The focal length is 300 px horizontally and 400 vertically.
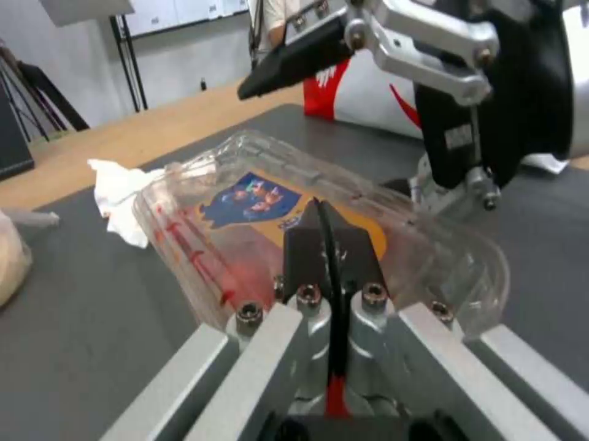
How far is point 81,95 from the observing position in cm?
229.5

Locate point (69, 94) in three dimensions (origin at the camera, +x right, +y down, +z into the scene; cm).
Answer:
(-169.9, -73.3, 224.5)

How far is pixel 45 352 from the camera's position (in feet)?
0.533

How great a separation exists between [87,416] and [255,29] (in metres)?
2.263

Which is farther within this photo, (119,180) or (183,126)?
(183,126)

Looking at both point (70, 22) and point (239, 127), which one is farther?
point (70, 22)

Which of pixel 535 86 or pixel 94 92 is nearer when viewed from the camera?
pixel 535 86

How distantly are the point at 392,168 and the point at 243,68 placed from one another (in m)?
3.291

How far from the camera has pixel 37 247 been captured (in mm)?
243

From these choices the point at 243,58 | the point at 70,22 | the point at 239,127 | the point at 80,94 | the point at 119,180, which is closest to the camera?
the point at 119,180

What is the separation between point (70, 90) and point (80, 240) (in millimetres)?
2621

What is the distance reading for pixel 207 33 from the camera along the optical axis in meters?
2.891

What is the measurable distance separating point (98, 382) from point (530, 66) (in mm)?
213

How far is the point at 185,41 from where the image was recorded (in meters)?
2.767

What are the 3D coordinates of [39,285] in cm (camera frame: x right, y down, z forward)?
(-17.6, 3.3, 20.6)

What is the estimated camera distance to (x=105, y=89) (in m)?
2.384

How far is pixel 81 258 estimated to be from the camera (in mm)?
224

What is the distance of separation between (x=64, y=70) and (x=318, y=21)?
9.180ft

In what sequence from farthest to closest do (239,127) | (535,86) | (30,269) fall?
(239,127)
(30,269)
(535,86)

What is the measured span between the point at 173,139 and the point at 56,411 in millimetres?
351

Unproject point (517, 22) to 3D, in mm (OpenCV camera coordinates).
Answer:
(79, -53, 104)

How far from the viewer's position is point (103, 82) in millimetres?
2366

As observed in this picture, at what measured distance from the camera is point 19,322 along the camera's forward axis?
0.182 m
